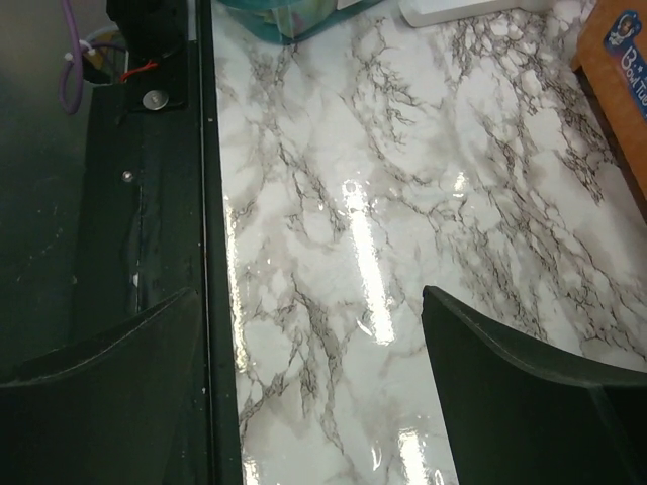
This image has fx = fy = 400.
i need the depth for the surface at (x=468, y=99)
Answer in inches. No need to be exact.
18 inches.
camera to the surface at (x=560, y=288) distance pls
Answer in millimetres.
366 millimetres.
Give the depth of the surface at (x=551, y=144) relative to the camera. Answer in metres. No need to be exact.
0.43 metres.
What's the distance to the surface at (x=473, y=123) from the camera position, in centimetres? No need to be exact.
44 centimetres.
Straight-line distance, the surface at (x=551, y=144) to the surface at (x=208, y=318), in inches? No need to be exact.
16 inches.
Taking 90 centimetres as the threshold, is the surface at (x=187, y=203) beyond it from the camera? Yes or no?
No.
